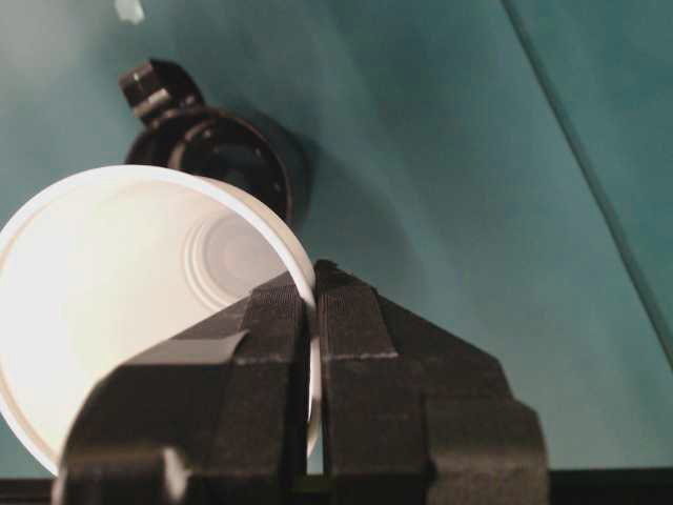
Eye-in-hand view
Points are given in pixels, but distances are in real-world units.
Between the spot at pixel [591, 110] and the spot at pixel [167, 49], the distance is 0.199 m.
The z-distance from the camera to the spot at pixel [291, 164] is 0.298 m.
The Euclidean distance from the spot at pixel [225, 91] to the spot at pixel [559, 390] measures 0.220 m.
